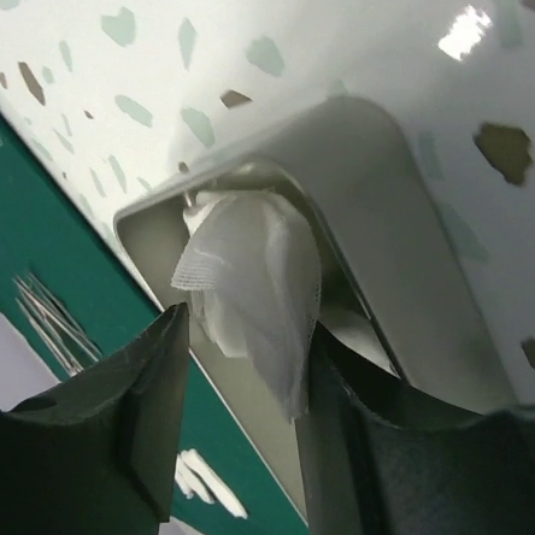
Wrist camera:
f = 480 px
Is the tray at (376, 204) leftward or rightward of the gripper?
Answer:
Right
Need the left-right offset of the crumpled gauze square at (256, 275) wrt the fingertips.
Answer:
0.005m to the right
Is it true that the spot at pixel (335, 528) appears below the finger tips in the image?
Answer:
Yes
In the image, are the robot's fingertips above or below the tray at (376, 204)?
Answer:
Below
